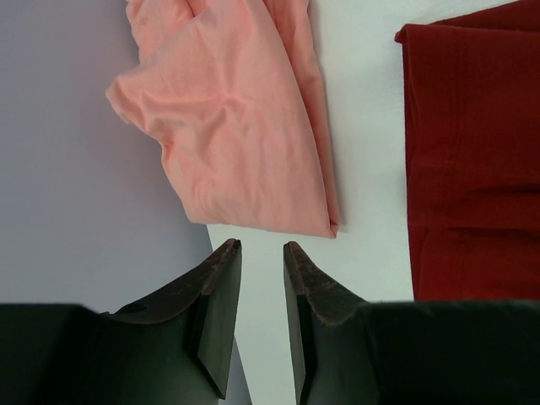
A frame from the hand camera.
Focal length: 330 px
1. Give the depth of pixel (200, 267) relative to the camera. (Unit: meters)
0.106
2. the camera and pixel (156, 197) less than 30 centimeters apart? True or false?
False
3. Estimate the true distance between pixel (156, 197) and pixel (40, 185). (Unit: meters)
0.119
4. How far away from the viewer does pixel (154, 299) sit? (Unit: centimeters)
8.1
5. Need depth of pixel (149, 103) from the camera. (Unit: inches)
11.5
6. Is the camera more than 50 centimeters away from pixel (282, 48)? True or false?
False
